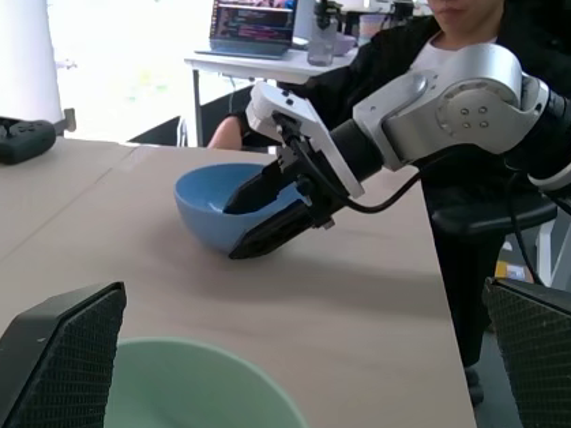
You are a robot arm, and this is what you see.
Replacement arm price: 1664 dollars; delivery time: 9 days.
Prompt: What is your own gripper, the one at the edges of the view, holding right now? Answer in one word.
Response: Nothing

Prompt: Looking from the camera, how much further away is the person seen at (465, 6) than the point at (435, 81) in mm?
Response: 559 mm

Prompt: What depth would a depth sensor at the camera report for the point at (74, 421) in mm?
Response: 73 mm

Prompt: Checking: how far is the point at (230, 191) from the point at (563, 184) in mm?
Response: 302 mm

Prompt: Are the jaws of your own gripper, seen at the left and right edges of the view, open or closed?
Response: My gripper is open, with its two jaws far apart.

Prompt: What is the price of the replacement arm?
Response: 1664 dollars

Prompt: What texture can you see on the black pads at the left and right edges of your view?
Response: The black pads have a fine, ridged, grid-like texture.

